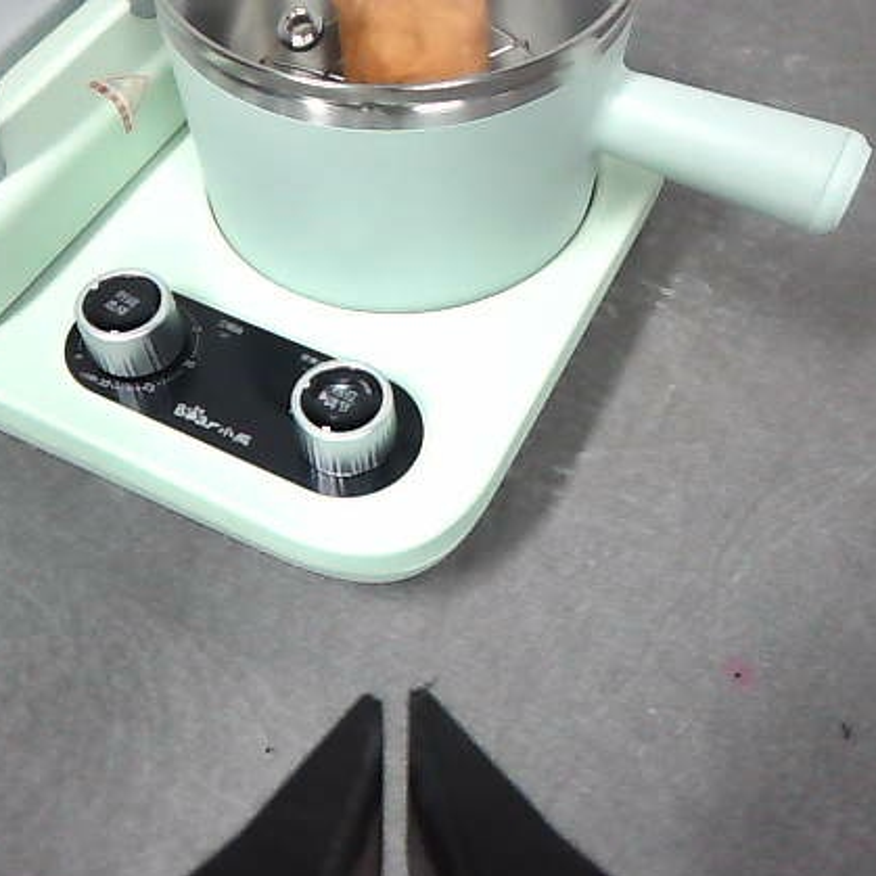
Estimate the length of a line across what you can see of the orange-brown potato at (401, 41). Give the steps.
Physical span ≈ 4.9 cm
Opposite edges: (341, 41), (488, 41)
Apparent span = 488 − 341 = 147 px
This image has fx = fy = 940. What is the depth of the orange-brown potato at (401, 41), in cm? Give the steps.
Distance from the camera = focal length × physical span ÷ apparent span = 940 × 4.9 ÷ 147 = 31.3 cm
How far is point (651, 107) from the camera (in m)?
0.300
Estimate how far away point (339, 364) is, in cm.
30.6
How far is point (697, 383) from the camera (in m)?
0.390
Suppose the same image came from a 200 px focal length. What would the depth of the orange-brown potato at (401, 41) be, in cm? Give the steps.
Distance from the camera = focal length × physical span ÷ apparent span = 200 × 4.9 ÷ 147 = 6.7 cm
